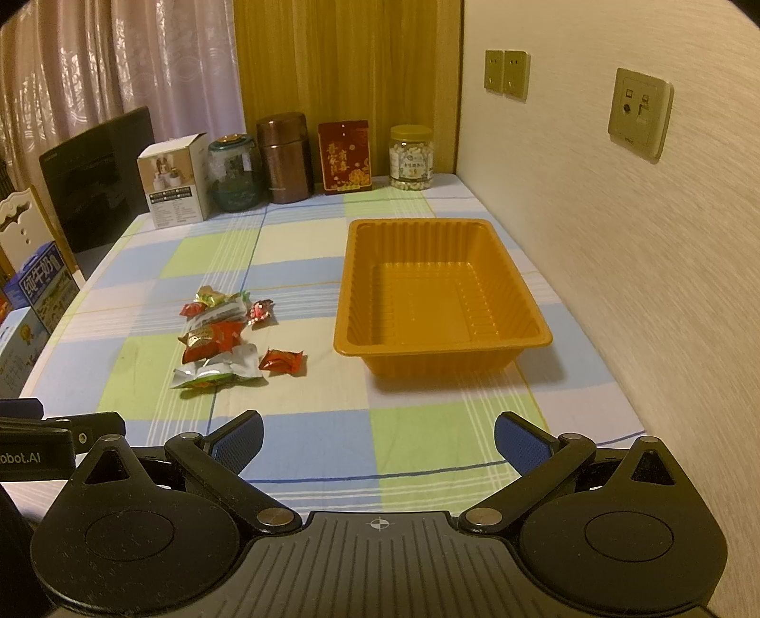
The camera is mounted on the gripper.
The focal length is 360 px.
Question: Would you mind estimating how wide the orange plastic tray @ <436, 299> is?
Answer: about 21 centimeters

Question: Which would the camera see as farther away: the orange plastic tray @ <436, 299> or the brown canister @ <283, 138>?
Answer: the brown canister

Question: Tell me the distance between the camera and the white box @ <172, 168>.
Answer: about 60 centimeters

